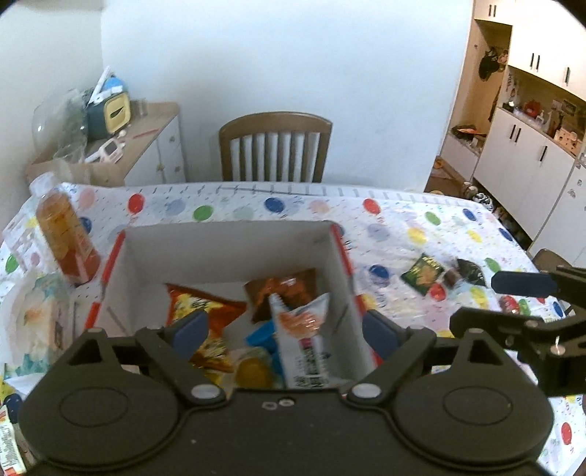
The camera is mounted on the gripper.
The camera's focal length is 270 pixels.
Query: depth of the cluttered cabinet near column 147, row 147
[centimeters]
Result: 70.1 centimeters
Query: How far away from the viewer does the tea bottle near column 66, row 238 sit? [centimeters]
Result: 30.1 centimeters
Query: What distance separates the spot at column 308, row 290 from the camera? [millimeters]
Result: 337 millimeters
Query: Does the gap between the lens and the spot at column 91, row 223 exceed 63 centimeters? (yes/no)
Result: No
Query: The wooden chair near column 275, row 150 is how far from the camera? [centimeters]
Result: 106.1 centimeters
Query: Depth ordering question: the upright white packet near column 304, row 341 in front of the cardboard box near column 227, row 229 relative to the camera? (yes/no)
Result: Yes
